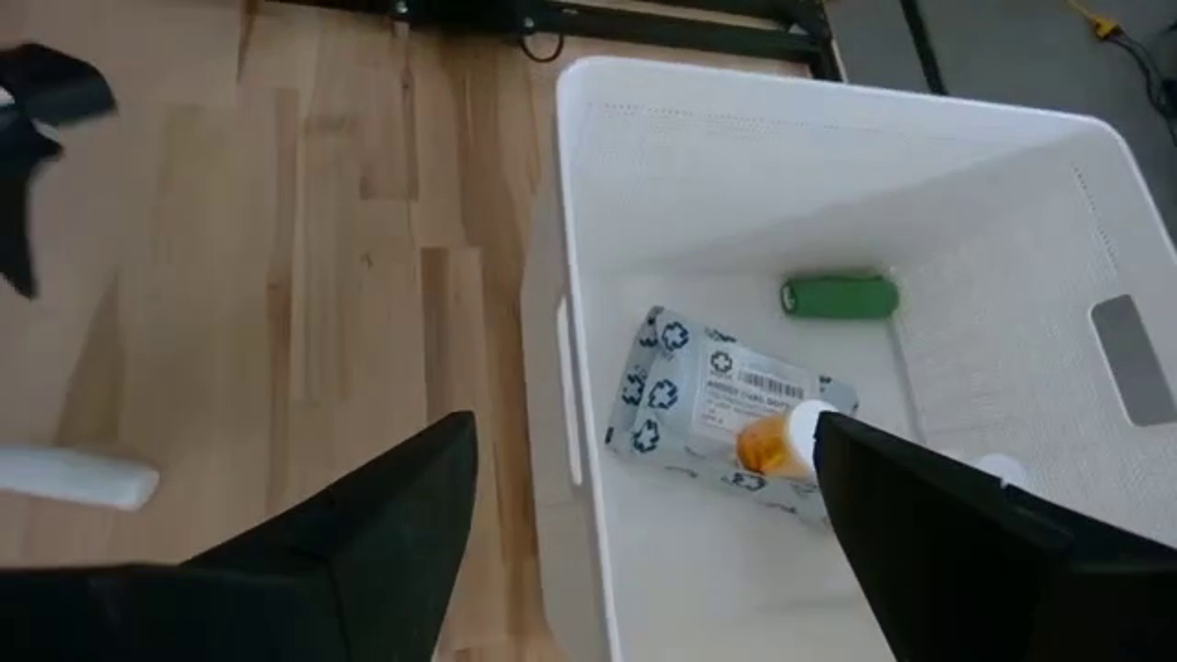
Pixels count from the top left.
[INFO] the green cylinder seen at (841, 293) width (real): 42 millimetres.
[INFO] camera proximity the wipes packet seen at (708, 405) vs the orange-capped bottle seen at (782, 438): The orange-capped bottle.
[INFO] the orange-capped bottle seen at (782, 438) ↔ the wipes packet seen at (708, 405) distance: 70 millimetres.
